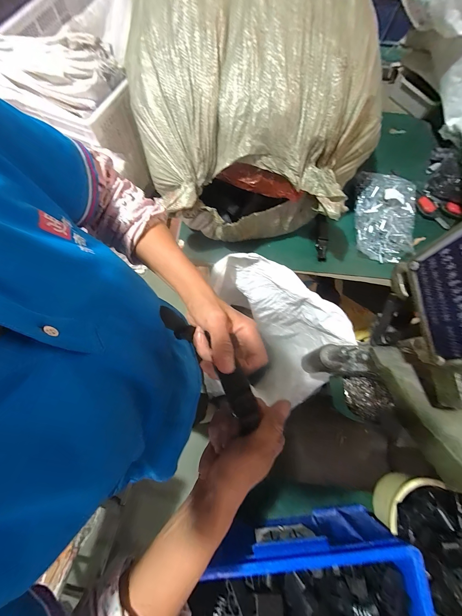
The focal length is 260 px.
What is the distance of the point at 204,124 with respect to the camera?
1.413ft

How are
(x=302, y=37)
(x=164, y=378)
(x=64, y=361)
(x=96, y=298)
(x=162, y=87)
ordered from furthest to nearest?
(x=162, y=87)
(x=302, y=37)
(x=164, y=378)
(x=96, y=298)
(x=64, y=361)

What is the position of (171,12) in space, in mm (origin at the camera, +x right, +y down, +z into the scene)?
(-89, -440, 380)

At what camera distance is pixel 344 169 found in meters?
0.50

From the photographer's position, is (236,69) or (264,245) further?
(264,245)

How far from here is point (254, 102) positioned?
405mm

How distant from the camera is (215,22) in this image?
1.222 feet

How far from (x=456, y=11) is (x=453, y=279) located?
58.2 cm

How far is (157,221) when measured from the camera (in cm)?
33.8

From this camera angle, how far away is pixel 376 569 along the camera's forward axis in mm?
347

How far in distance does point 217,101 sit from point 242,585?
69.8cm

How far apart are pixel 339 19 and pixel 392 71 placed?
0.39m

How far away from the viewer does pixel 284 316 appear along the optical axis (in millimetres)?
722

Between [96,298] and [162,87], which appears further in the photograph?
[162,87]

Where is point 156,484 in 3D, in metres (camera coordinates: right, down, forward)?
(-0.332, 0.793, 1.143)

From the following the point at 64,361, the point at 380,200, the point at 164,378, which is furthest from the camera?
the point at 380,200

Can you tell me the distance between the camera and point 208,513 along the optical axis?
23.5 centimetres

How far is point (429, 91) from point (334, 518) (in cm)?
90.5

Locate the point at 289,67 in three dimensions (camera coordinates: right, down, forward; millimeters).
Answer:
(88, -362, 384)

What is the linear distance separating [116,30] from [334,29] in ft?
3.71

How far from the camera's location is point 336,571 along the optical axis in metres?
0.34

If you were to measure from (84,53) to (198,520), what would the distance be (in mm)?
1243
